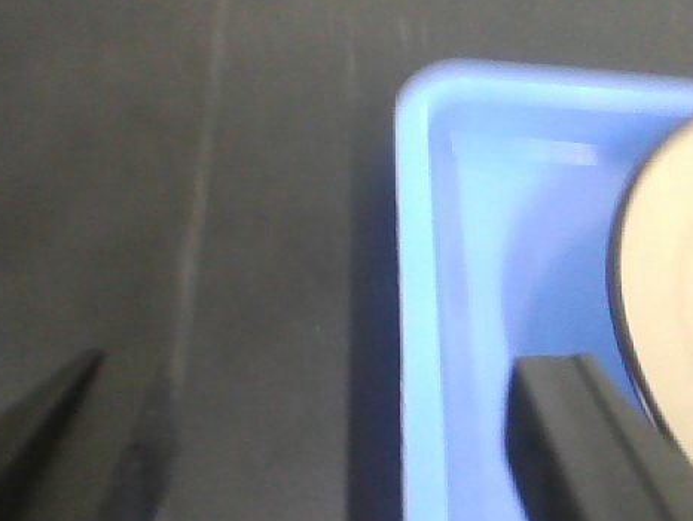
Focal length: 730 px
Pixel [588, 234] is more remote from the camera than pixel [558, 380] by 24.7cm.
Between pixel [125, 221] and pixel [603, 457], the lens is nearest to pixel [603, 457].
Given pixel [165, 316] and pixel [662, 511], the farther one from the lens is pixel [165, 316].
The estimated depth of pixel [323, 160] from the camera is 34.7cm.
